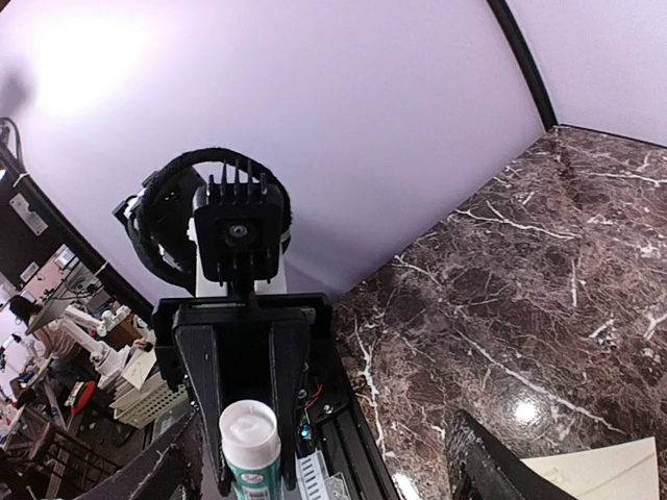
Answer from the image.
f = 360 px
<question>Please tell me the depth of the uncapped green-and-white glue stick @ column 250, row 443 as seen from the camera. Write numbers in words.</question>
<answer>Eleven centimetres.</answer>
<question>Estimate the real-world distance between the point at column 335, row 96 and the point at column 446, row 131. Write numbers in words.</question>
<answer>Twenty-five centimetres.</answer>
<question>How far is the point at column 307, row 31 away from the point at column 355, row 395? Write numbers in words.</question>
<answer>Sixty-two centimetres.</answer>
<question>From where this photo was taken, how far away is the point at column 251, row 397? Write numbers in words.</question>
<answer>Nineteen centimetres.</answer>
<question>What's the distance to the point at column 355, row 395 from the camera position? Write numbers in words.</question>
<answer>Fifty-one centimetres.</answer>
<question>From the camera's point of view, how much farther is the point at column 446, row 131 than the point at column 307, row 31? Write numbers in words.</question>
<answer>Thirteen centimetres.</answer>
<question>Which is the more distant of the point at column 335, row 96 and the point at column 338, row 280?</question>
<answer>The point at column 338, row 280.</answer>
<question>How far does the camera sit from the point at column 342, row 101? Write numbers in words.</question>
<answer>Sixty-three centimetres.</answer>
